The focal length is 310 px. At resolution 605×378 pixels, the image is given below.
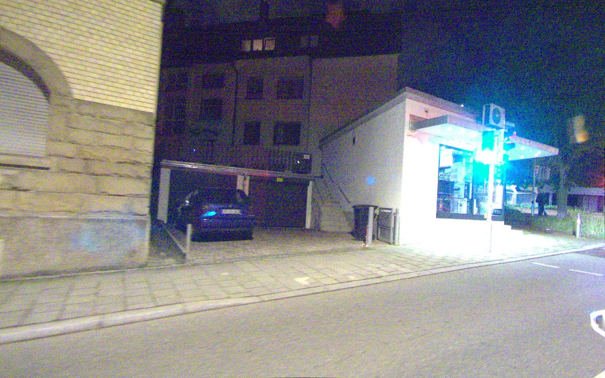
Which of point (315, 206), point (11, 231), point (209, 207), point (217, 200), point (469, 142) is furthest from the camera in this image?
point (315, 206)

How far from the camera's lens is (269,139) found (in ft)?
61.1

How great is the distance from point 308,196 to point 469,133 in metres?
6.81

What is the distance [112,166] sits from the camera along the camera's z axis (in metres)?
5.21

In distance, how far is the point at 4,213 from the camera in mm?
4510

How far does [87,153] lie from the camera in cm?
505

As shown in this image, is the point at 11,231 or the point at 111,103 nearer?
the point at 11,231

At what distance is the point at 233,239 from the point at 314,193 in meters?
6.96

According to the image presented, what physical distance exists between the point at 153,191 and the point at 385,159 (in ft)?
31.6

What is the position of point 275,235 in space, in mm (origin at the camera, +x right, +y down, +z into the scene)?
(-890, 1277, 9401)

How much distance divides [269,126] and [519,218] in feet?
51.6

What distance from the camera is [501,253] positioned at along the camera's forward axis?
7815 mm

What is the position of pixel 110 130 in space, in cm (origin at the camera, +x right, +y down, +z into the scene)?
(-327, -99, 521)

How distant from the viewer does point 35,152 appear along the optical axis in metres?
4.89

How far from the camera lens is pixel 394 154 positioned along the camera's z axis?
9177 millimetres

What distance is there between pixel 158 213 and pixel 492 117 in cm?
1212

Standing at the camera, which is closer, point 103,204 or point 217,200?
point 103,204

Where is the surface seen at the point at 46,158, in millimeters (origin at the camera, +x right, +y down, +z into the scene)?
(-3966, -489, 4763)

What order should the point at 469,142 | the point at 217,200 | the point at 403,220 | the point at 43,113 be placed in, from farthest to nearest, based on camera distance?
1. the point at 469,142
2. the point at 217,200
3. the point at 403,220
4. the point at 43,113

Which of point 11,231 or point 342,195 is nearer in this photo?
point 11,231

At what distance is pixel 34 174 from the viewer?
4711 mm

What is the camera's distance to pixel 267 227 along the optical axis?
11.6 meters

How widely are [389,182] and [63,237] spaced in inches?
309
